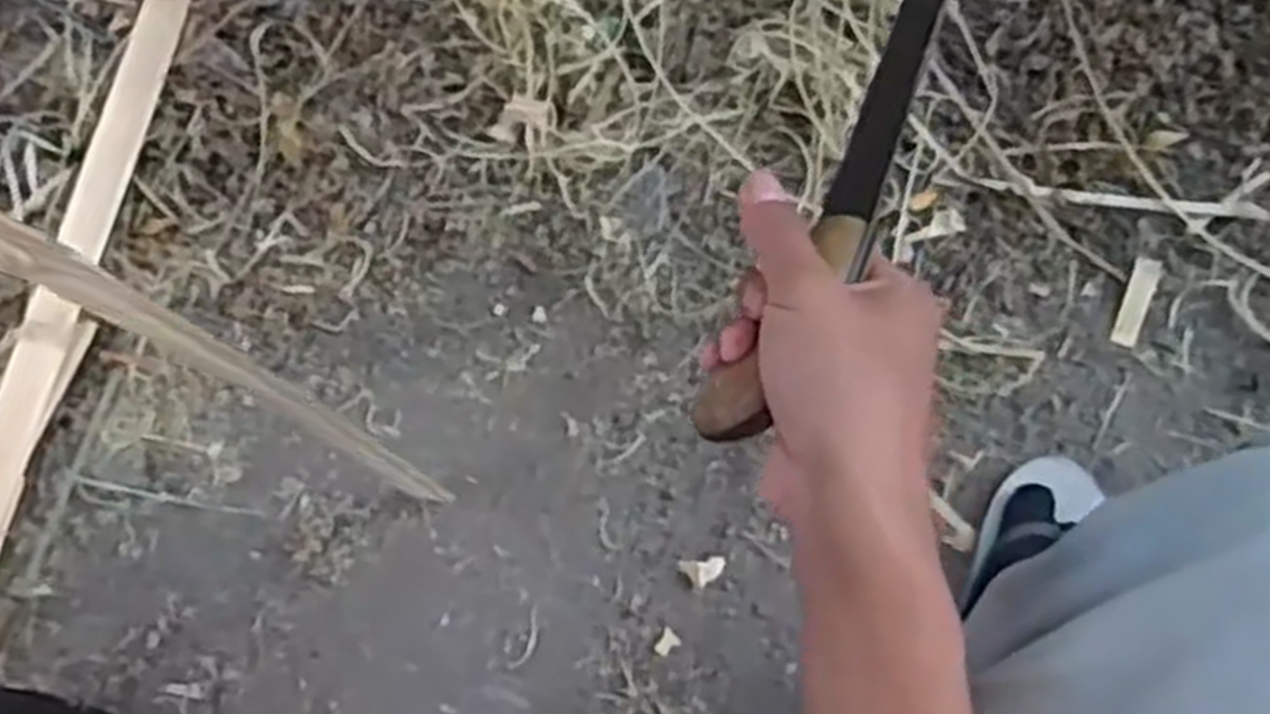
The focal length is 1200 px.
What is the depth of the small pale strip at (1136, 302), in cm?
90.3
